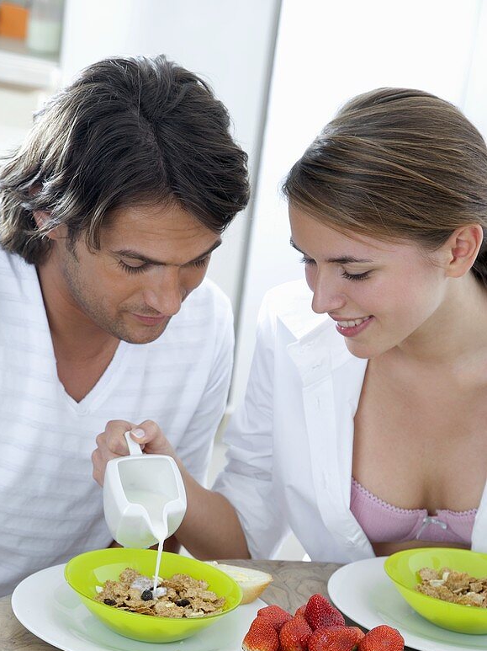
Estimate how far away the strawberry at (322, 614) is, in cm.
111.5
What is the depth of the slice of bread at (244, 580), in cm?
132.0
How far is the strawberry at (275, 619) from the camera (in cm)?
108.4
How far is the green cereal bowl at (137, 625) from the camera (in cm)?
122.0
